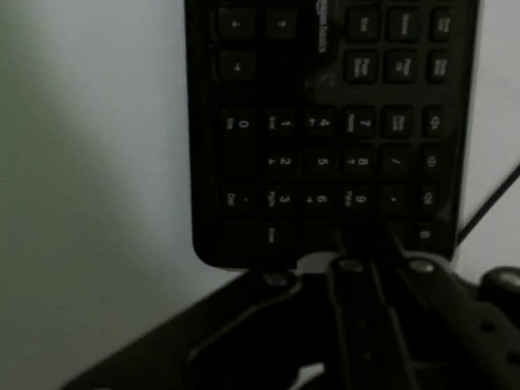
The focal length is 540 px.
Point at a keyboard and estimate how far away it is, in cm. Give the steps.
Pixel: (331, 8)
Edge pixels: (188, 97), (469, 97)
Apparent size = 469 - 188 = 281 px
Physical size ~ 13.6 cm
Depth = focal length * physical size / apparent size = 540 * 13.6 / 281 = 26.1 cm
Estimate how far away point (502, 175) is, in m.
0.29
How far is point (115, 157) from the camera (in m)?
0.27
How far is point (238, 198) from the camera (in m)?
0.27
